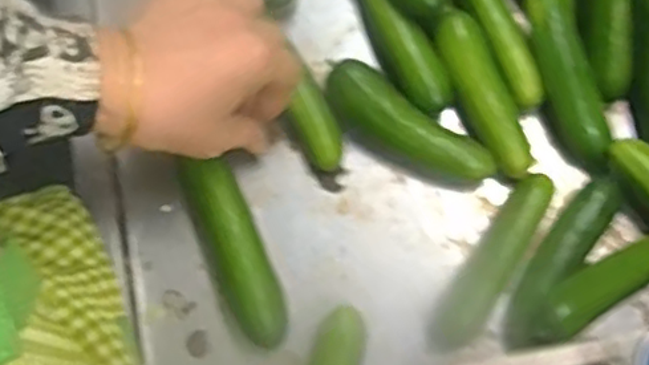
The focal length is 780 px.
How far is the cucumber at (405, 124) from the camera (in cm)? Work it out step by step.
Edge pixels: (327, 76), (478, 185)
Physical size ≈ 11.9 cm
Apparent size = sqrt((478 - 327)^2 + (185 - 76)^2) = 186 px
Depth = focal length * physical size / apparent size = 780 * 11.9 / 186 = 49.9 cm
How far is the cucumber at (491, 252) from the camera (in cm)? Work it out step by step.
Edge pixels: (543, 175), (440, 350)
Physical size ≈ 12.5 cm
Apparent size = sqrt((543 - 440)^2 + (350 - 175)^2) = 203 px
Depth = focal length * physical size / apparent size = 780 * 12.5 / 203 = 48.0 cm
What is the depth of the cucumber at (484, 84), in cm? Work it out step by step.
Edge pixels: (444, 13), (521, 178)
Physical size ≈ 11.6 cm
Apparent size = sqrt((521 - 444)^2 + (178 - 13)^2) = 182 px
Depth = focal length * physical size / apparent size = 780 * 11.6 / 182 = 49.7 cm
